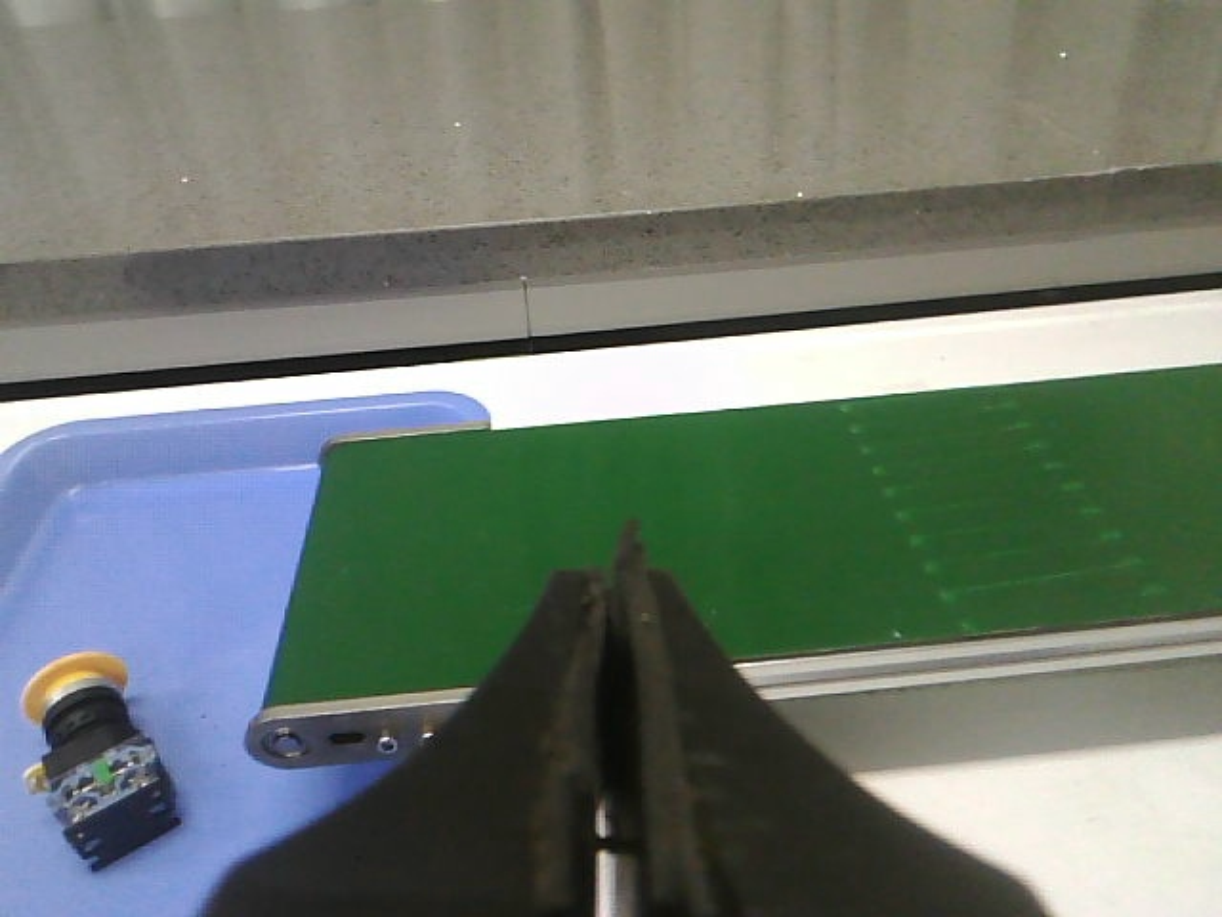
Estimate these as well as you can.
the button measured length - 0.08 meters
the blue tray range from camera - 0.48 meters
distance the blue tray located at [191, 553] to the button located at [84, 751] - 0.14 meters
